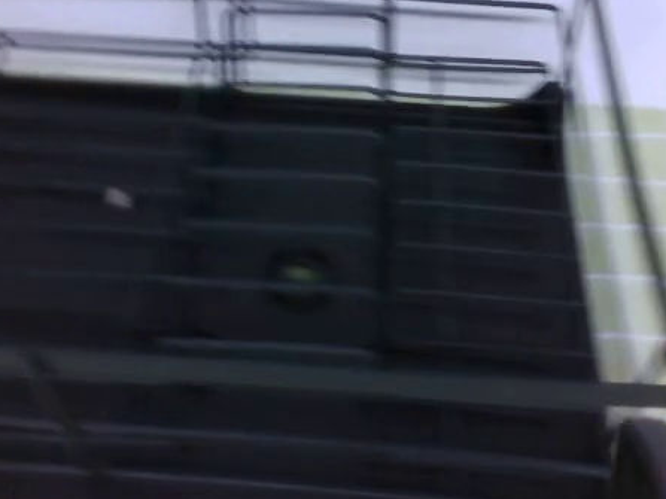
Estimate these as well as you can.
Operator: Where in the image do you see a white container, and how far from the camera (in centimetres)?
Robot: This image doesn't seem to have a white container in it.
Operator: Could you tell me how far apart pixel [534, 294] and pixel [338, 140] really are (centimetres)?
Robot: Approx. 15.3 cm.
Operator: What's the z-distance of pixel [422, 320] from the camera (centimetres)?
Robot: Approx. 45.8 cm.
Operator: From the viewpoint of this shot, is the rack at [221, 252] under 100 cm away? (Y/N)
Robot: Y.
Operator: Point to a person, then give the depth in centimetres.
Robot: The camera can't see the person from here.
